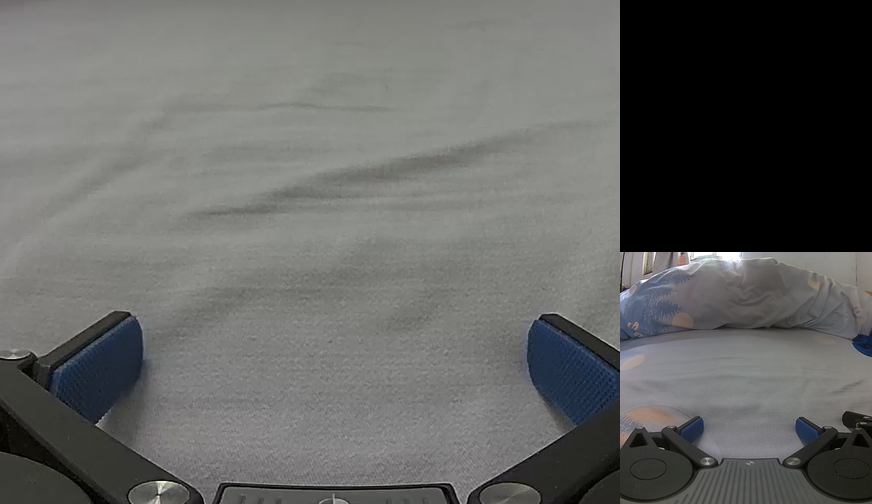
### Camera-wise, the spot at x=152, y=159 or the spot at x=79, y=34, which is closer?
The spot at x=152, y=159

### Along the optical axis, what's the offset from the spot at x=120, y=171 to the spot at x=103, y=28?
Around 11.7 cm

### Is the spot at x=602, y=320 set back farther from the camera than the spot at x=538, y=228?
No

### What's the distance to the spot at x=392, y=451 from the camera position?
Around 12.5 cm

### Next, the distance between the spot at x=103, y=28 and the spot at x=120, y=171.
Around 16.5 cm

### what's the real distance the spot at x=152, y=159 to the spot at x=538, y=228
Around 13.6 cm

